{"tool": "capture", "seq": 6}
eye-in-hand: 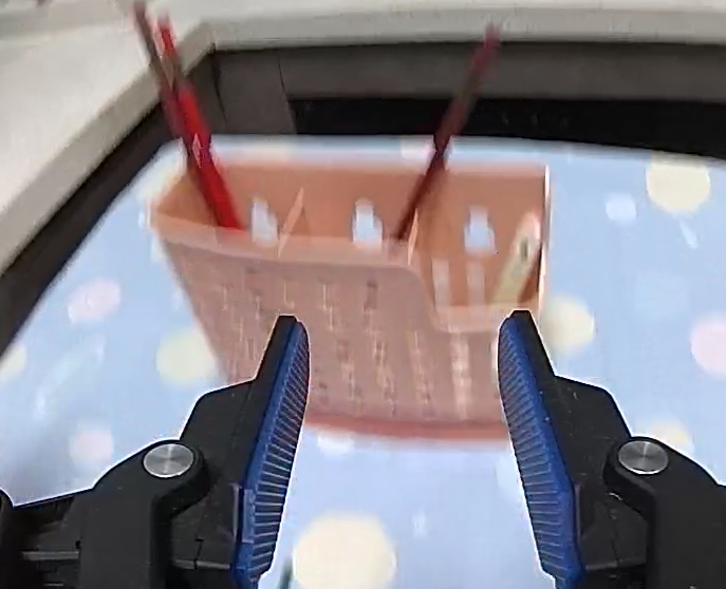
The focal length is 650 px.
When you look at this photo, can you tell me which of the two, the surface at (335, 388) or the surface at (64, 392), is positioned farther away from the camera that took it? the surface at (64, 392)
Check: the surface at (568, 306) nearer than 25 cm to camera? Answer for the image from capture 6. no
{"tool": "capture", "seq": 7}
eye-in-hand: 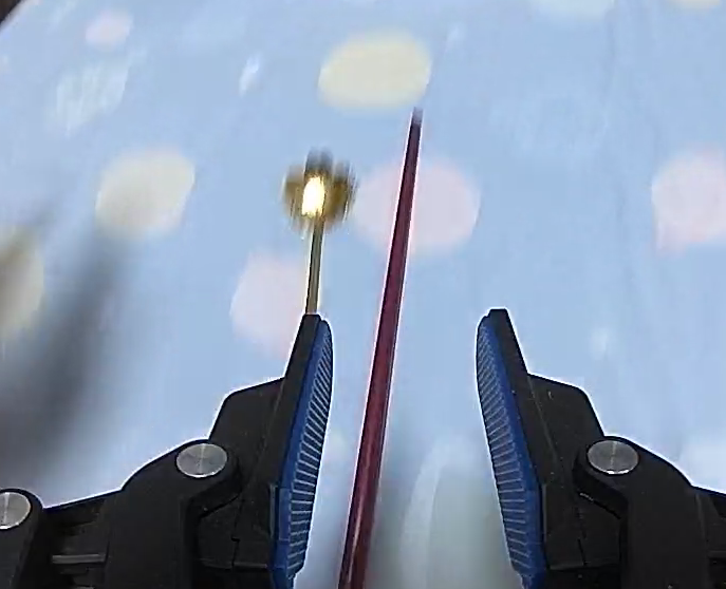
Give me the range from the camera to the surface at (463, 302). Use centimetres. approximately 22.7 cm
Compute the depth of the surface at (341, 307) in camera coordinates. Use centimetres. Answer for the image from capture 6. approximately 29.4 cm
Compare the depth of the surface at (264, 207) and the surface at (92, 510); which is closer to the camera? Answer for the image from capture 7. the surface at (92, 510)
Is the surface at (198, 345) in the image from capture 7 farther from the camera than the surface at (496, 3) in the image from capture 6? no
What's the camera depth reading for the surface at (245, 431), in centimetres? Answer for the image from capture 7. approximately 9.2 cm
